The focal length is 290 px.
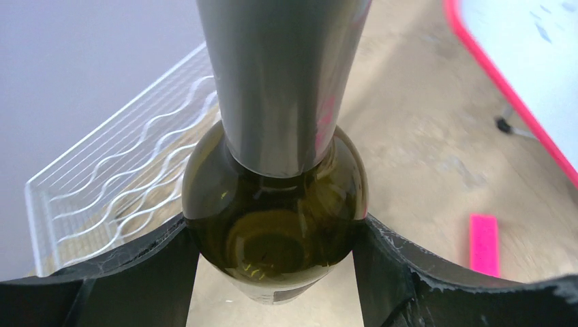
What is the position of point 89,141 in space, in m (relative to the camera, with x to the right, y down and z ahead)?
(-0.290, -0.036, 0.413)

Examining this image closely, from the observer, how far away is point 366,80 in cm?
50.1

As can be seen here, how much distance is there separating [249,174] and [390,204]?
33.1 cm

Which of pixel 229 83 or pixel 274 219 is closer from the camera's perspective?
pixel 229 83

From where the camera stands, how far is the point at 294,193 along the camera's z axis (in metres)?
0.09

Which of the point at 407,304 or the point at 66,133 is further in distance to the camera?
the point at 66,133

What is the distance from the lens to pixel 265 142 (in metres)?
0.08

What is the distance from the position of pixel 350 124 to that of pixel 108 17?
0.38 m

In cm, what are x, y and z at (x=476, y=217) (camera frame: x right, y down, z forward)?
(20.5, 5.7, 32.5)

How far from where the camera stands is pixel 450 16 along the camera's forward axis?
193mm

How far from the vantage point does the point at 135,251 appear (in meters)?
0.09

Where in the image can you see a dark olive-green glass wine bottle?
[276, 170]

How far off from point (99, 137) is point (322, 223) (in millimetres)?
434

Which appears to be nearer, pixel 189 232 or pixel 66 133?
pixel 189 232

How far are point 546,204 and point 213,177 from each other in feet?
1.29

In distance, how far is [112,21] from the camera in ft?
1.35

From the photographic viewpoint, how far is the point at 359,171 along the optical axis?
0.368 feet

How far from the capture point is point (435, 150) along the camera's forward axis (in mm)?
403
